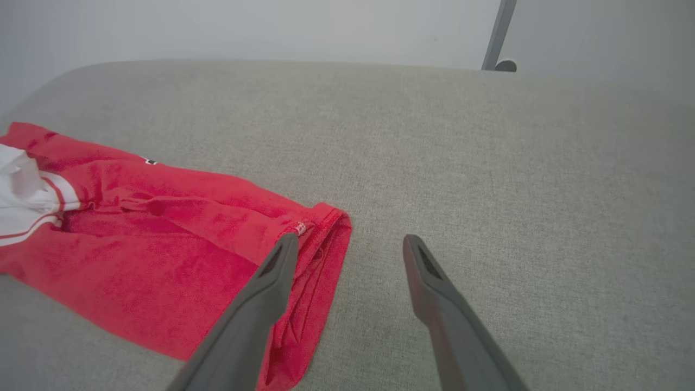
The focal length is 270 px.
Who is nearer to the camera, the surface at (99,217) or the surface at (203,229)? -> The surface at (203,229)
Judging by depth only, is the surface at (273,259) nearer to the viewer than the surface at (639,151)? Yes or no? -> Yes
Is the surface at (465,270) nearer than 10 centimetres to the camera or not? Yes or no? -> No
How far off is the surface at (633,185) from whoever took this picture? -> 22.0 centimetres
